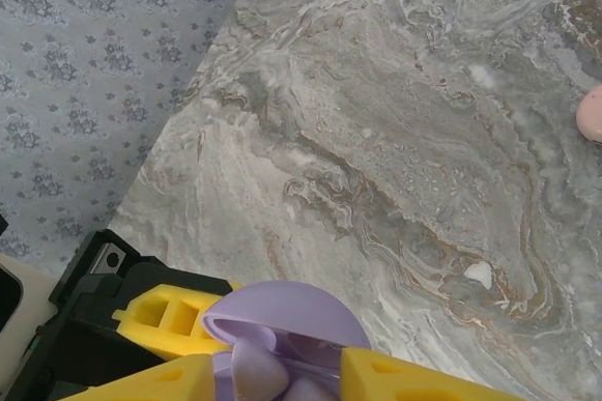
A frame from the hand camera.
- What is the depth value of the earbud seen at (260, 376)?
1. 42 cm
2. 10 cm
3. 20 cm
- 2
